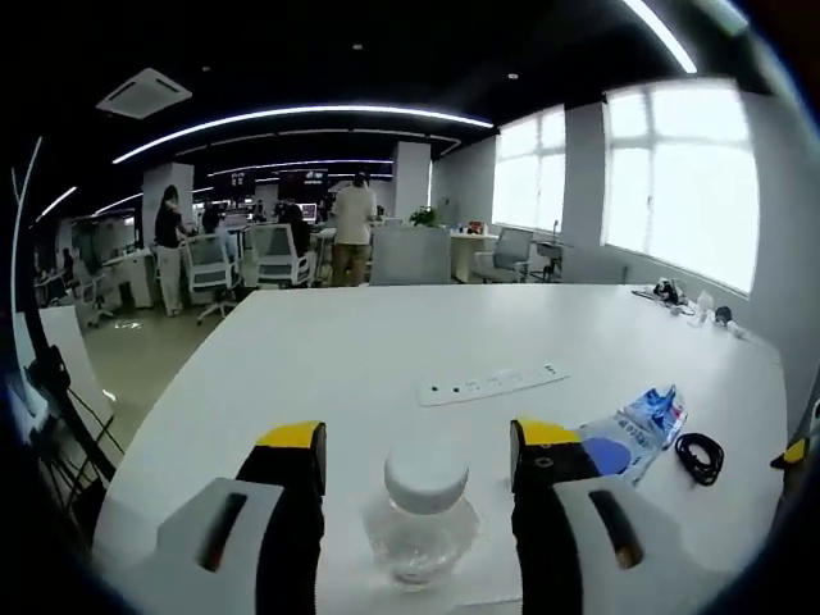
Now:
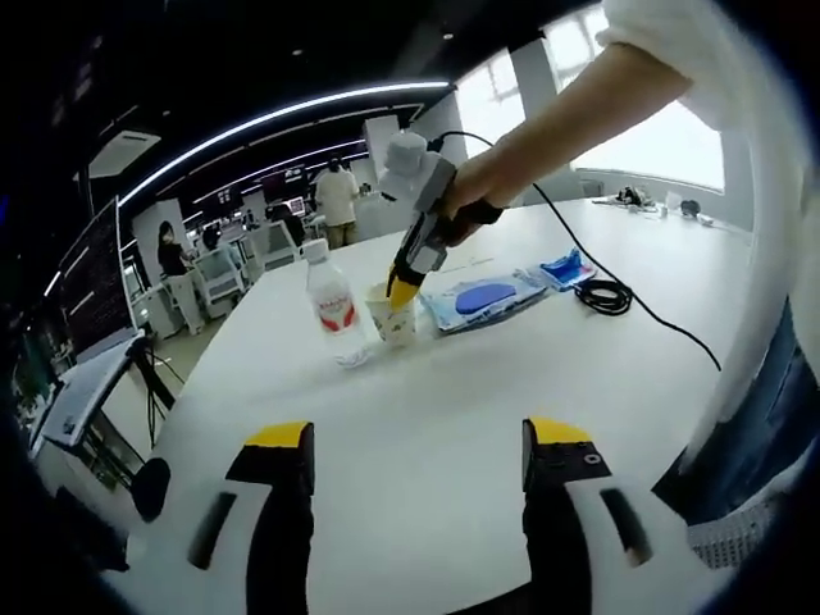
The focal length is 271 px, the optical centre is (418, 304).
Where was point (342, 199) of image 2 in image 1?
[358, 218]
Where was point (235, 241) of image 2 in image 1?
[235, 230]
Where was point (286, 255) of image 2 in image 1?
[284, 263]
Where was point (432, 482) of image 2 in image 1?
out of view
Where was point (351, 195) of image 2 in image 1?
[367, 216]
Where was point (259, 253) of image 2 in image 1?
[257, 249]
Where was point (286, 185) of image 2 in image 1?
[304, 186]
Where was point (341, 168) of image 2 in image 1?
[365, 185]
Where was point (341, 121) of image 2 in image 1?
[375, 135]
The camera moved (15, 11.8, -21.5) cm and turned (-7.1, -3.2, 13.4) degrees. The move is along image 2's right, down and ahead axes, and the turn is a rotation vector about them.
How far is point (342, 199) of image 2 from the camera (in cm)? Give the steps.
In image 1: (358, 218)
Lens distortion: too large to triangulate
Depth by eye ≈ 262.0 cm
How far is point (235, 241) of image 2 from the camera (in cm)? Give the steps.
In image 1: (235, 230)
Lens distortion: too large to triangulate
Depth by eye ≈ 273.5 cm
